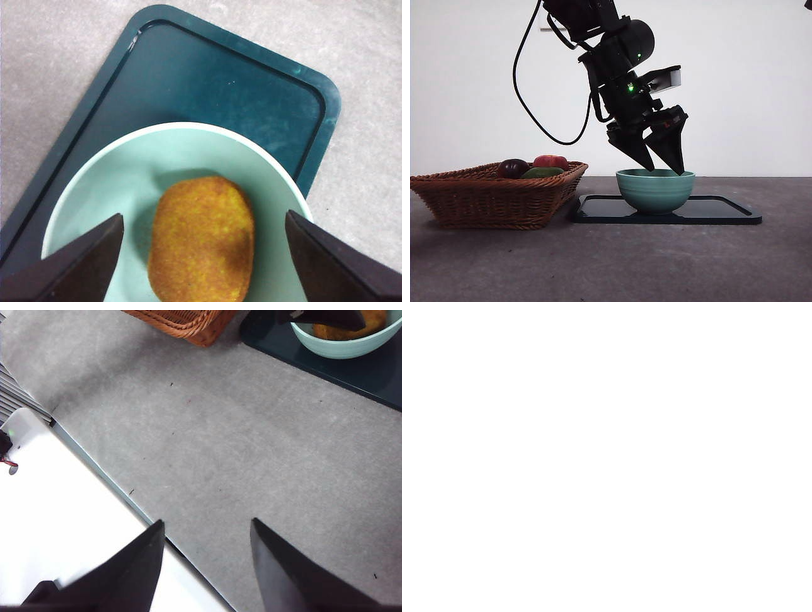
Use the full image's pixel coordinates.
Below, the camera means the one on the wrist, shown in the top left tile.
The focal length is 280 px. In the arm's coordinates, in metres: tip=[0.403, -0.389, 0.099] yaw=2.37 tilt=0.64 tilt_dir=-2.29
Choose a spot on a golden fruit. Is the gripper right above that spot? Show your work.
Golden fruit: at (202, 240)
Spot straight below the gripper: (209, 221)
Gap right in the picture ≈ -0.004 m
Gap up in the picture ≈ -0.009 m
Picture right, in the arm's axes = (cos(yaw), sin(yaw)) = (cos(2.37), sin(2.37)) = (-0.717, 0.697)
Picture up, in the arm's axes = (-sin(yaw), cos(yaw)) = (-0.697, -0.717)
Move = gap right · picture right + gap up · picture up = -0.004 · (-0.717, 0.697) + (-0.009) · (-0.697, -0.717) = (0.009, 0.004) m
Goal = tip + move = (0.403, -0.389) + (0.009, 0.004) = (0.412, -0.385) m
Length of the move = √(0.009² + 0.004²) = 0.010 m
Lined up (within 0.02 m)? 0.010 < 0.02, so yes
